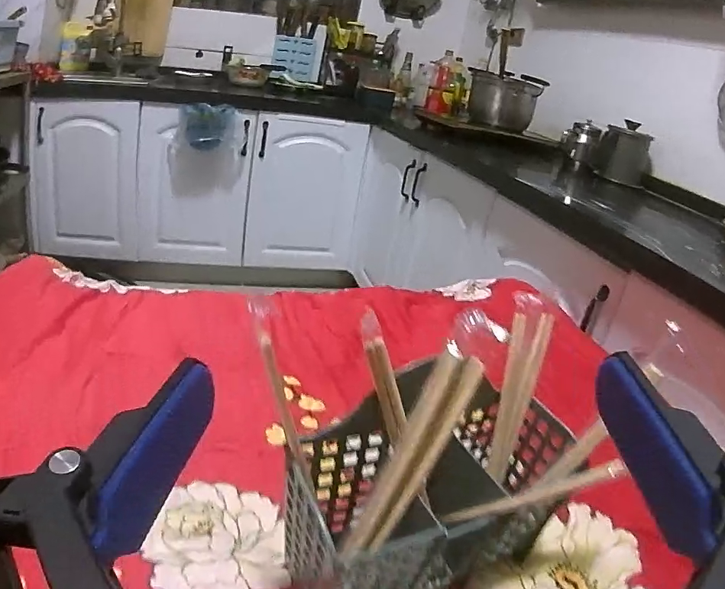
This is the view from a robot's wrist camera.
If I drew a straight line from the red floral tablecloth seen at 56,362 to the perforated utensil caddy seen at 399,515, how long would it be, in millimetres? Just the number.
363

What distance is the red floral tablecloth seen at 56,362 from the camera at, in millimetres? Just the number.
397

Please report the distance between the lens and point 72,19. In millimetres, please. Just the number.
1510

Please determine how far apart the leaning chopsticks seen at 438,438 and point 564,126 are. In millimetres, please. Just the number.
1497

